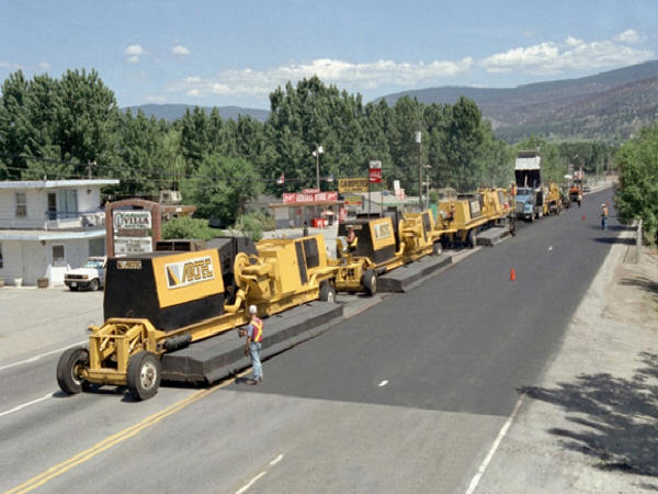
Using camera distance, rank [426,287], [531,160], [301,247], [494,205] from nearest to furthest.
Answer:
1. [301,247]
2. [426,287]
3. [494,205]
4. [531,160]

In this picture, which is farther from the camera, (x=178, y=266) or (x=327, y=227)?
(x=327, y=227)

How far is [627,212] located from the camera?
41.8 metres

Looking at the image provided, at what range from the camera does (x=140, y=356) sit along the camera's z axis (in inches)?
603

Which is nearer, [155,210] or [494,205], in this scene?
[155,210]

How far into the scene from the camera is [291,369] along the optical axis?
1772cm

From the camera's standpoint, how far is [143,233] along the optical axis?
33.6 m

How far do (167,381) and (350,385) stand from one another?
4453 millimetres

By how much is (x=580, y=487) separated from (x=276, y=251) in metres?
12.6

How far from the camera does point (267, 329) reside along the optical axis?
19.4 metres

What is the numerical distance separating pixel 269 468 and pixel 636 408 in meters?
8.04

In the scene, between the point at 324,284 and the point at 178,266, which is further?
the point at 324,284

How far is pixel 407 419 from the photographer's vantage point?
13.6 metres

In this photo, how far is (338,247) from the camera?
28.5m

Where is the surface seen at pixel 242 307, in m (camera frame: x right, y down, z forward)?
(-2.44, 1.73, 19.58)

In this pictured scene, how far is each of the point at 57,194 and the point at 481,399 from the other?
1272 inches

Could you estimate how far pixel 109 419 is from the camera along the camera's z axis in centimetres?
1425

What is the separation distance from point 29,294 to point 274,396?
78.7ft

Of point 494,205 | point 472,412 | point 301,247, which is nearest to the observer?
point 472,412

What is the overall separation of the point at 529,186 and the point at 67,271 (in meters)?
43.0

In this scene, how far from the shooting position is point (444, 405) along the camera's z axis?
14484mm

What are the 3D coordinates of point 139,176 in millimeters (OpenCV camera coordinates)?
(-19325, -7226, 70438)

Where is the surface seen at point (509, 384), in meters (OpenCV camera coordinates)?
(4.16, 3.18, 15.91)
